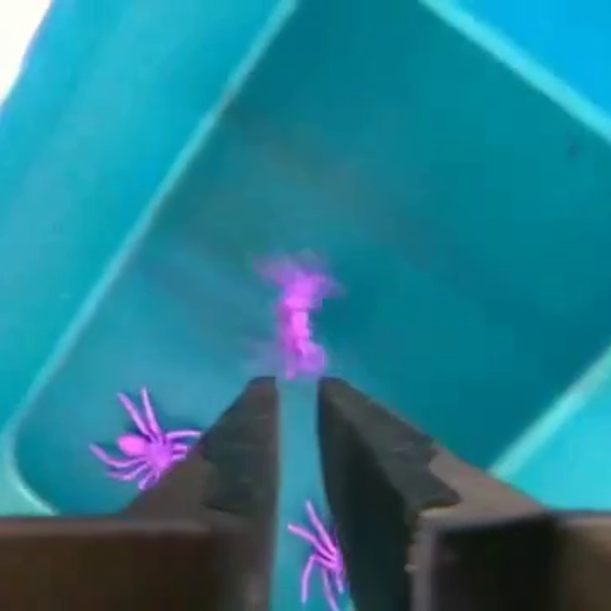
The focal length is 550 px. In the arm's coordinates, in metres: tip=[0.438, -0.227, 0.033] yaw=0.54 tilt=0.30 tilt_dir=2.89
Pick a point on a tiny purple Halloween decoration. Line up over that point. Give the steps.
Tiny purple Halloween decoration: at (306, 285)
Going straight down, the gripper lands at: (321, 357)
Offset right in the image ≈ -0.004 m
Offset up in the image ≈ 0.019 m
Image right, in the arm's axes = (cos(yaw), sin(yaw)) = (cos(0.54), sin(0.54)) = (0.858, 0.514)
Image up, in the arm's axes = (-sin(yaw), cos(yaw)) = (-0.514, 0.858)
Move = offset right * image right + offset up * image up = -0.004 * (0.858, 0.514) + 0.019 * (-0.514, 0.858) = (-0.013, 0.014) m
Target = tip + move = (0.438, -0.227) + (-0.013, 0.014) = (0.425, -0.213) m
Length of the move = sqrt((-0.013)^2 + 0.014^2) = 0.019 m
Lined up already (within 0.02 m)? 0.019 < 0.02, so yes
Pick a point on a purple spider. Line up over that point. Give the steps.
Purple spider: at (151, 448)
Going straight down, the gripper lands at: (321, 357)
Offset right in the image ≈ -0.047 m
Offset up in the image ≈ -0.029 m
Image right, in the arm's axes = (cos(yaw), sin(yaw)) = (cos(0.54), sin(0.54)) = (0.858, 0.514)
Image up, in the arm's axes = (-sin(yaw), cos(yaw)) = (-0.514, 0.858)
Move = offset right * image right + offset up * image up = -0.047 * (0.858, 0.514) + (-0.029) * (-0.514, 0.858) = (-0.025, -0.049) m
Target = tip + move = (0.438, -0.227) + (-0.025, -0.049) = (0.413, -0.276) m
Length of the move = sqrt((-0.025)^2 + (-0.049)^2) = 0.055 m
Lined up already (within 0.02 m)? 0.055 >= 0.02, so no
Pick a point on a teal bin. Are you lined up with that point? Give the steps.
Teal bin: at (219, 134)
Going straight down, the gripper lands at: (321, 357)
Offset right in the image ≈ -0.026 m
Offset up in the image ≈ 0.056 m
Image right, in the arm's axes = (cos(yaw), sin(yaw)) = (cos(0.54), sin(0.54)) = (0.858, 0.514)
Image up, in the arm's axes = (-sin(yaw), cos(yaw)) = (-0.514, 0.858)
Move = offset right * image right + offset up * image up = -0.026 * (0.858, 0.514) + 0.056 * (-0.514, 0.858) = (-0.051, 0.035) m
Target = tip + move = (0.438, -0.227) + (-0.051, 0.035) = (0.387, -0.192) m
Length of the move = sqrt((-0.051)^2 + 0.035^2) = 0.062 m
Lined up (within 0.02 m)? 0.062 >= 0.02, so no
